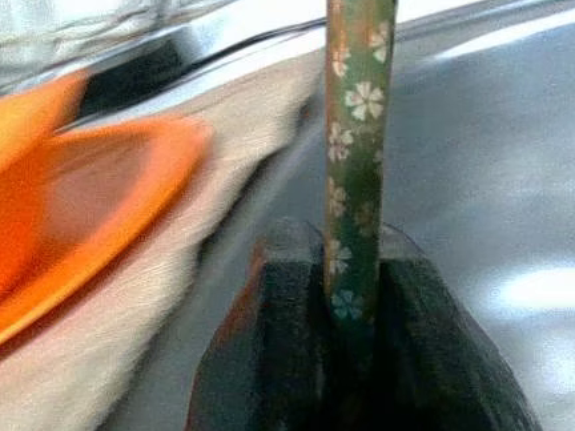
depth of the spot at pixel (352, 246)
Reply in plain English.
Answer:
The spot at pixel (352, 246) sits about 6.7 cm away.
The spot at pixel (362, 357) closer than the spot at pixel (65, 272)? (Y/N)
Answer:
Y
The spot at pixel (168, 301) — depth? Reply in plain English.
Answer:
The camera is 16.0 cm from the spot at pixel (168, 301).
How much extra depth does the spot at pixel (477, 116) have over the spot at pixel (346, 370)? Reply in plain English.
Answer:
My estimate is 20.3 cm.
What is the Euclidean distance between the spot at pixel (352, 246) and the spot at pixel (346, 370)? Reply in plain English.
Answer:
Around 1.7 cm.
What's the range from the camera to the spot at pixel (574, 305)? Reply in plain English.
Answer:
I'd say 30.9 cm.
How far from the spot at pixel (65, 272) is the spot at pixel (477, 116)? Reply in plain English.
Answer:
I get 20.9 cm.
